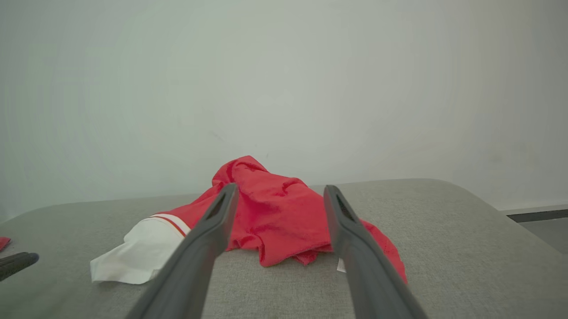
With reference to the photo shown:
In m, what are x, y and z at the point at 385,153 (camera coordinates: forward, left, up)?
(0.687, -0.323, 0.018)

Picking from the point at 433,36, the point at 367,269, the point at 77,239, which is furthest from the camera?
the point at 433,36

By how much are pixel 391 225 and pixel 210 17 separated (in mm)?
648

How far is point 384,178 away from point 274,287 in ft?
1.974

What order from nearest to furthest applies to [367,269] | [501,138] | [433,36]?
[367,269], [433,36], [501,138]

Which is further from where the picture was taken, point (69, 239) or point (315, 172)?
point (315, 172)

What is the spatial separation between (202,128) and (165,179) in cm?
23.6

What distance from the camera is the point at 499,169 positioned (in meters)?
0.700

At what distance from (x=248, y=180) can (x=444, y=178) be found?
0.697 metres

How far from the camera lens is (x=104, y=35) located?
59.8 centimetres

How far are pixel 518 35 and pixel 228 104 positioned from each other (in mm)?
844

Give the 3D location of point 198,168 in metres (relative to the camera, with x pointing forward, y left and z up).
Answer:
(0.728, 0.283, -0.033)

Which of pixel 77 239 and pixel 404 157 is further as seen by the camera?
pixel 404 157

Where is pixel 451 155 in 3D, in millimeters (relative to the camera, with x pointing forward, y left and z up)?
(686, -537, 11)

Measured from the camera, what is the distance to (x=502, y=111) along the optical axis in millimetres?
634

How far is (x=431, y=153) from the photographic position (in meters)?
0.684

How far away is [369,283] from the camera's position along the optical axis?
6.1cm

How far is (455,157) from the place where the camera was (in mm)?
688

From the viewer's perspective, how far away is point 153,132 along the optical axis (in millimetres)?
691

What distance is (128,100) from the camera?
2.169 feet

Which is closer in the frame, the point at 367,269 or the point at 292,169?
the point at 367,269

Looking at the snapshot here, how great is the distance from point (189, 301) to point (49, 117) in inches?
39.09

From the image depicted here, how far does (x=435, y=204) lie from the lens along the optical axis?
0.359 metres
